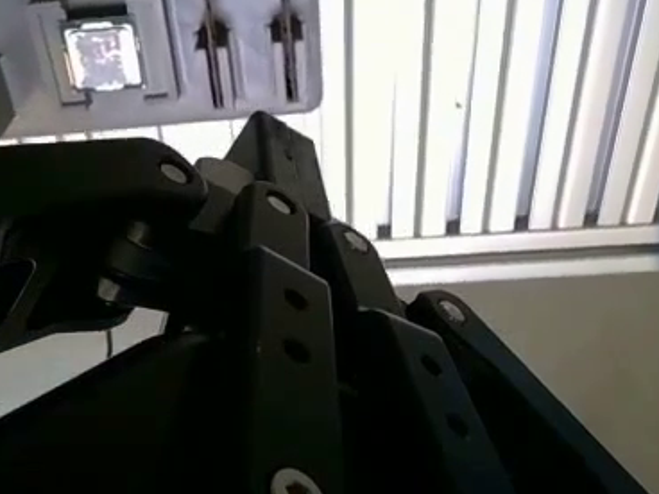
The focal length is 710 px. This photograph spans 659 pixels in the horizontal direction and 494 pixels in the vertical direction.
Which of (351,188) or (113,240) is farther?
(351,188)

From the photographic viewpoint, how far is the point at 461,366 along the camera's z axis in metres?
0.113

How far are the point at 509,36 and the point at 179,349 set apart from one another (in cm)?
31.5

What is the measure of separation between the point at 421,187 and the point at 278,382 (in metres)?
0.339

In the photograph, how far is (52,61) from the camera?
0.325 m

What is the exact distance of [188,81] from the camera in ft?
1.121

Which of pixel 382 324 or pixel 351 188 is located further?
pixel 351 188

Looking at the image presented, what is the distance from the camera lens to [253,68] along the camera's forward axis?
345mm

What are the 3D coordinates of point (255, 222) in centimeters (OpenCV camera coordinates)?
(-1.1, -0.4, 10.8)

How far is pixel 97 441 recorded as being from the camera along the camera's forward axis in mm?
68

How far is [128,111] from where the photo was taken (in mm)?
351

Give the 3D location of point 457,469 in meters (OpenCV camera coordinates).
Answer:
(0.013, 0.023, 0.078)

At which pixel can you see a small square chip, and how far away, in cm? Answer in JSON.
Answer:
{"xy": [101, 54], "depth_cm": 32.1}

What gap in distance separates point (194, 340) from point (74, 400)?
0.77 inches

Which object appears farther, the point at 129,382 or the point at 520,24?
the point at 520,24

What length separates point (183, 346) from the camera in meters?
0.086

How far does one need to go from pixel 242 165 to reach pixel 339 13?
0.222 meters

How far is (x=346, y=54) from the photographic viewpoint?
354mm
